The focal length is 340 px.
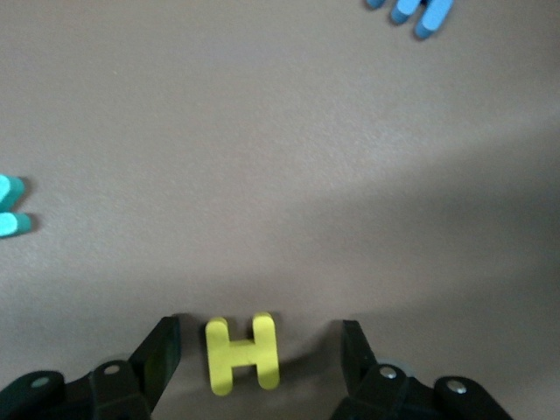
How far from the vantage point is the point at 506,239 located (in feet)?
0.529

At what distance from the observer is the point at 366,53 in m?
0.159

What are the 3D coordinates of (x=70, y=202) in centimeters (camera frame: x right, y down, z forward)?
(-9.3, -0.5, 14.8)

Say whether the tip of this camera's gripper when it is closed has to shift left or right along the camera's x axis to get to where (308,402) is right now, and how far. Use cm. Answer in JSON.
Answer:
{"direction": "right", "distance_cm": 2.2}

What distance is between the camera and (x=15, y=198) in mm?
145

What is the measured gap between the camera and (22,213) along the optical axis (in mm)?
146

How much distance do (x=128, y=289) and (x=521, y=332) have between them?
0.184 m

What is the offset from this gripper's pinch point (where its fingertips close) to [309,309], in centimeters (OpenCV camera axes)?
(2.2, -1.9, -1.0)

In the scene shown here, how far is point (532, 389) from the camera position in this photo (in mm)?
160

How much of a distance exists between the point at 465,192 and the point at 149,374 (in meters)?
0.155

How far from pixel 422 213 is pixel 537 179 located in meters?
0.061

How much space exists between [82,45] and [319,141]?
0.375 ft

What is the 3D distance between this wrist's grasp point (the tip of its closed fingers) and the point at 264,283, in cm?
3.3

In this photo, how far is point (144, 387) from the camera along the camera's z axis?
0.379ft

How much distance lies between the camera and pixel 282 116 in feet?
0.510

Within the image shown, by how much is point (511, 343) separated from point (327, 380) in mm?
90

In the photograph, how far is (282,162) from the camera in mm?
155

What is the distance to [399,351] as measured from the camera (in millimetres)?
156

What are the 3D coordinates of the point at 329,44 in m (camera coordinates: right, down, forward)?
(0.022, -0.079, 0.158)

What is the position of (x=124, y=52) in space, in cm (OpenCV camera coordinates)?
(-7.1, -7.2, 15.1)

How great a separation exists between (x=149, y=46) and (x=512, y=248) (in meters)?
0.194
